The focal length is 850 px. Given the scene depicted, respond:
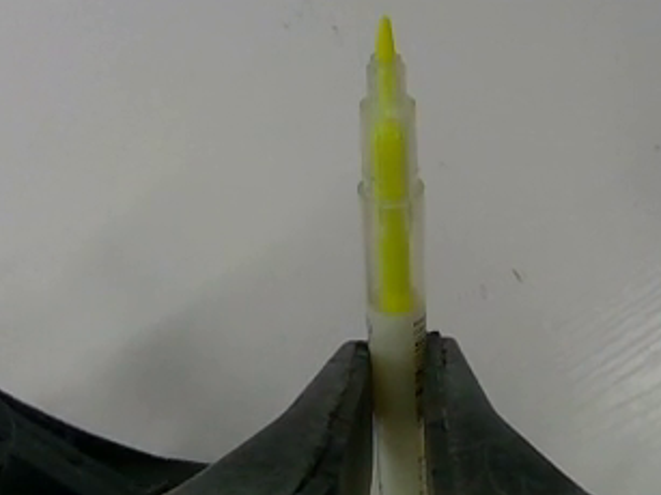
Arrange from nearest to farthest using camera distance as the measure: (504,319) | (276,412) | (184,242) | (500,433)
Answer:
(500,433)
(504,319)
(276,412)
(184,242)

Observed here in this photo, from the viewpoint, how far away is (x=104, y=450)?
34.6 centimetres

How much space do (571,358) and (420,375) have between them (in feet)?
0.788

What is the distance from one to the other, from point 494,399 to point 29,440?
0.696 ft

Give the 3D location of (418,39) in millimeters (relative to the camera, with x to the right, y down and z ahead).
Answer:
(46, -106, 434)

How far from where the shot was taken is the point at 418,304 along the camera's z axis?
133 millimetres

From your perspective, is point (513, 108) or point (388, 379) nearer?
point (388, 379)

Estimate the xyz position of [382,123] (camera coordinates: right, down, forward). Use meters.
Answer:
(0.008, -0.018, 0.121)

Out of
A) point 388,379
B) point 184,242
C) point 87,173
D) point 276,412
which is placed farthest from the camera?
point 87,173

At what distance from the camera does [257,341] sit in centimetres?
41.7

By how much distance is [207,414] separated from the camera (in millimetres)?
415

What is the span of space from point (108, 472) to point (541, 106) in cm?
24.8

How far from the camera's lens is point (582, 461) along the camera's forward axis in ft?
1.136

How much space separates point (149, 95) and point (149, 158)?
3.8 centimetres

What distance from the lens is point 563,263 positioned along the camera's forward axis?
1.226 ft

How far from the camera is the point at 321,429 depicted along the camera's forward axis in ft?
0.336

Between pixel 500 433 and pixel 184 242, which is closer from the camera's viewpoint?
pixel 500 433

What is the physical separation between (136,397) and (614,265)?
238mm

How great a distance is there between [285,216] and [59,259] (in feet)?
0.427

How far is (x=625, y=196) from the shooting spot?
1.221ft

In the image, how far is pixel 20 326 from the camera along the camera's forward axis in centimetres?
46.8

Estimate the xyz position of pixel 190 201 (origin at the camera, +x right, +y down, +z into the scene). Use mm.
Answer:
(-71, -24, 453)

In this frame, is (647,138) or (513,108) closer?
(647,138)
